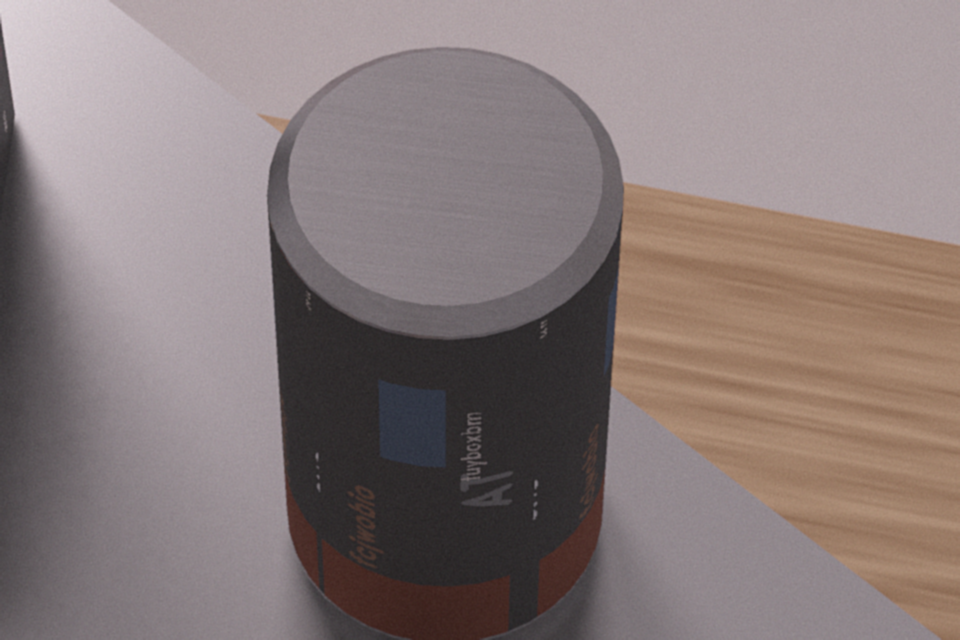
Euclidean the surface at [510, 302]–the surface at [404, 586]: 97 mm
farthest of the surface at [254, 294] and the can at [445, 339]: the surface at [254, 294]
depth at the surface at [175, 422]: 834 mm
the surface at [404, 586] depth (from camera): 782 mm
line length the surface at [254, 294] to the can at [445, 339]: 153 mm
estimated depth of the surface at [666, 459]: 830 mm
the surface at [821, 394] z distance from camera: 1175 mm
